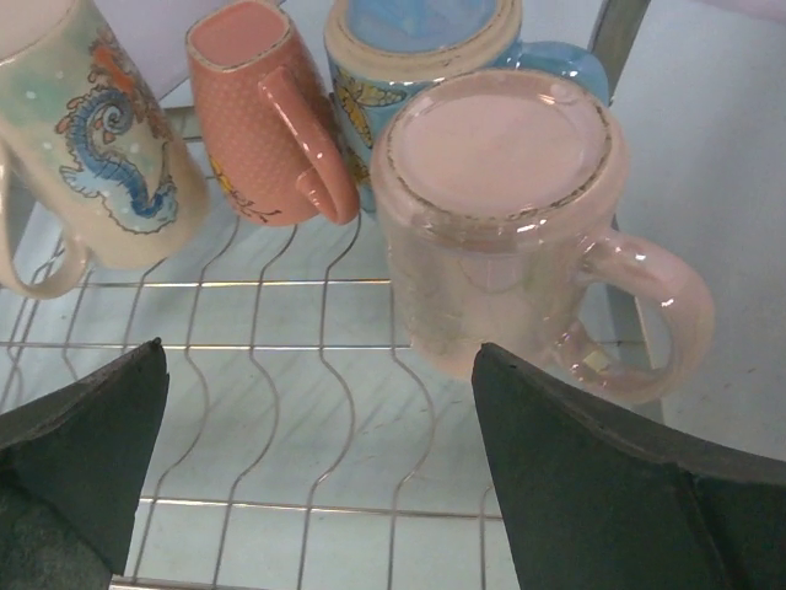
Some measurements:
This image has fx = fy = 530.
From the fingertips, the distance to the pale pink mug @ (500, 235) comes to 0.068 m.
